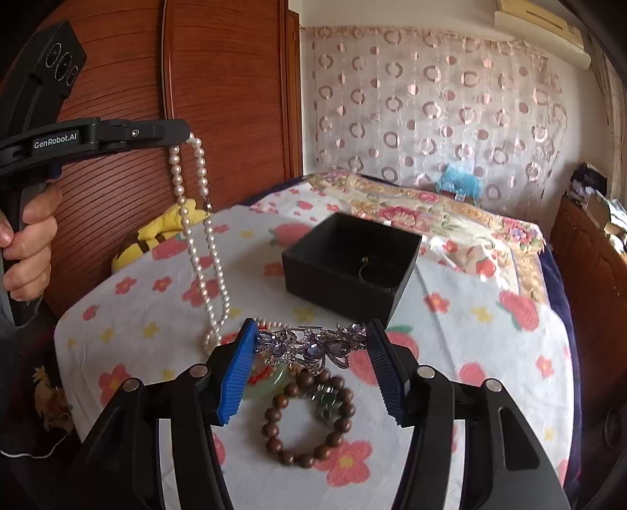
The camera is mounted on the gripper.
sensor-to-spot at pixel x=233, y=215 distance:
480 millimetres
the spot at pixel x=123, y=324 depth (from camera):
240 millimetres
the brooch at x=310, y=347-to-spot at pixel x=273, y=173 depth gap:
1174 millimetres
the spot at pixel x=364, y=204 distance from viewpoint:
1183 millimetres
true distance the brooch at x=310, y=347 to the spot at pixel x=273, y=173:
1316 millimetres
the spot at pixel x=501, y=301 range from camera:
256 millimetres
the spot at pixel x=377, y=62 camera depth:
1422 millimetres
